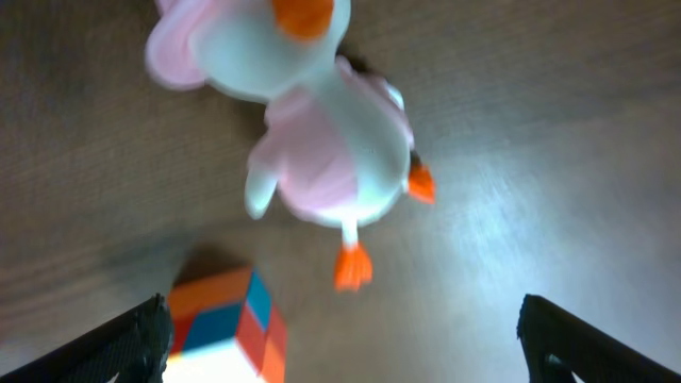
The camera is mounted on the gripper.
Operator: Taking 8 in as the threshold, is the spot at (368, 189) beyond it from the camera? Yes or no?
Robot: No.
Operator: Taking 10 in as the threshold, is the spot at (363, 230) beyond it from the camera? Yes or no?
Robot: No.
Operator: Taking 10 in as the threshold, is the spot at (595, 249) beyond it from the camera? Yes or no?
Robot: No.
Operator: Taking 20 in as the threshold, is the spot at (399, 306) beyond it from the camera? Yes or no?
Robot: No.
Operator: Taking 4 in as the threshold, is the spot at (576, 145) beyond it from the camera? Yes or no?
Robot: Yes.
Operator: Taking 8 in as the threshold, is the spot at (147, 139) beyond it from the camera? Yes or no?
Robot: No.
